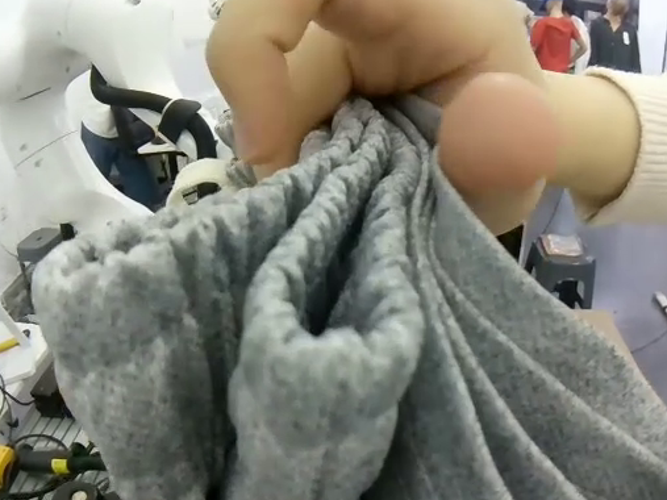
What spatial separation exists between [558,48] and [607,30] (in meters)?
0.760

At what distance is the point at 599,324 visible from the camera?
0.754 metres

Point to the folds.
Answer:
(341, 371)

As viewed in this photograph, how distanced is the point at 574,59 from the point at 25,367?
13.480ft

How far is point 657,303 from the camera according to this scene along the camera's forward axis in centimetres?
214.9

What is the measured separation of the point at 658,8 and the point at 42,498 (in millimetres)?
6754

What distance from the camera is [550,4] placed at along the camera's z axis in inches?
122.40

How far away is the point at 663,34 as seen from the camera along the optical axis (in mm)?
4362

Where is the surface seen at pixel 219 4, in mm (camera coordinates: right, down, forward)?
(-607, -1265, 2207)

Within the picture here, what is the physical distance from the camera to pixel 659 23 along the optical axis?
173.26 inches

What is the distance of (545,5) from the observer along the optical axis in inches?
124.25

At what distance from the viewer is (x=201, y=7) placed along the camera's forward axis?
229.7 centimetres

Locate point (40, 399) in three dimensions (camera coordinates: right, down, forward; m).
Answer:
(-0.591, 0.289, 0.797)

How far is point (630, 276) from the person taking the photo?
2.405 metres
